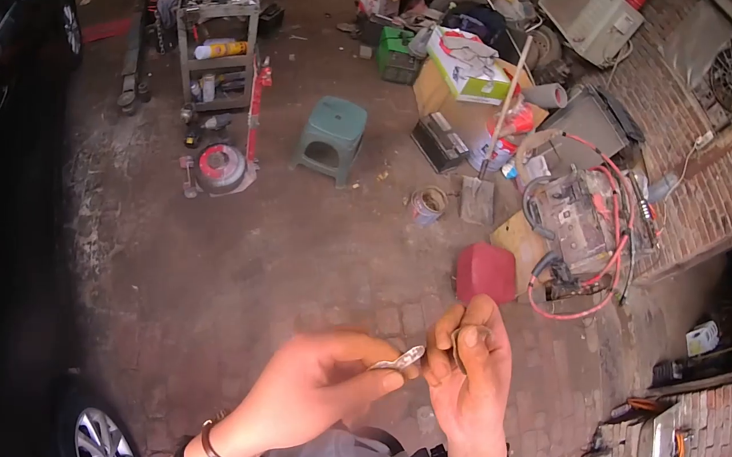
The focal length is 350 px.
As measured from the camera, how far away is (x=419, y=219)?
1874 mm

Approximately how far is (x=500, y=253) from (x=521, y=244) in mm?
135

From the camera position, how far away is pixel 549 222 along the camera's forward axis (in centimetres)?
147.5

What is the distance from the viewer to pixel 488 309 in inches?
10.46

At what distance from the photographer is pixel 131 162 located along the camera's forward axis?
159.5 cm

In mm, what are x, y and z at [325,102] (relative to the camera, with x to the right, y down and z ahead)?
(-188, -621, 1646)

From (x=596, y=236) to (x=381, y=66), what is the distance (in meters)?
1.825

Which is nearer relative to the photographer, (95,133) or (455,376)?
(455,376)

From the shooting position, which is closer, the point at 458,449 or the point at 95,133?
the point at 458,449

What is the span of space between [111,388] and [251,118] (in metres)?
1.317

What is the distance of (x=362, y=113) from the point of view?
1640mm

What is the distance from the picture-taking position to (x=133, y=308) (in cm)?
129.4

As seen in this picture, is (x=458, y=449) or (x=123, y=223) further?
(x=123, y=223)

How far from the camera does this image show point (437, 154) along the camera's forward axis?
2.056 metres

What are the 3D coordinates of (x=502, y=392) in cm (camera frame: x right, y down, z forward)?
(11.3, 12.8, 24.7)

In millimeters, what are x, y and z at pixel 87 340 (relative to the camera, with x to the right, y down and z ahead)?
(-1234, 472, 1150)

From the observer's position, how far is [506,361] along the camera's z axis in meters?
0.260

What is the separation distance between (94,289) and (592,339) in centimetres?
305.0

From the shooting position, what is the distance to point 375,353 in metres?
0.230

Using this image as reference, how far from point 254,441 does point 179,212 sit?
62.45 inches

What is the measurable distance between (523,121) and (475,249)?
86.6cm
